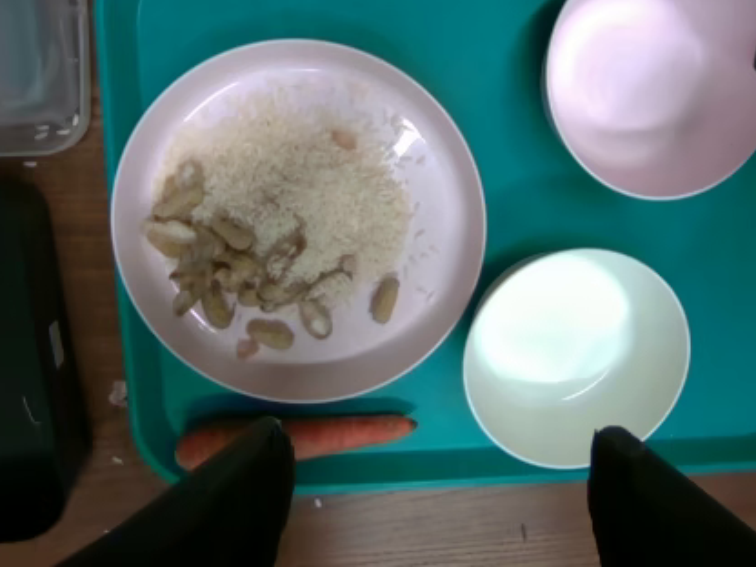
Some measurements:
**Question:** Would a 11 centimetres slot accommodate the round white plate near 326,369 widthwise? Reply YES or NO.
**Answer:** NO

